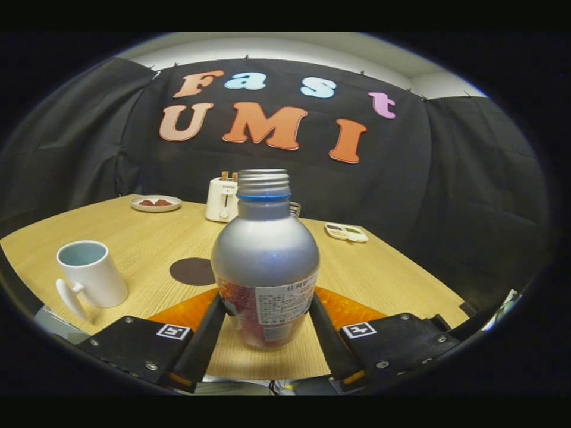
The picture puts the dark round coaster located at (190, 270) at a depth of 319 mm.
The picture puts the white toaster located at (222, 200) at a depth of 627 mm.
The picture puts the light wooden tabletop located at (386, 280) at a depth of 400 mm.
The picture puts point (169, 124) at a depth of 805 mm.
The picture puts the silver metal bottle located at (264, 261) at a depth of 94 mm.
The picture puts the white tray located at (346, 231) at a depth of 745 mm.
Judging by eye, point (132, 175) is 826 mm from the camera.
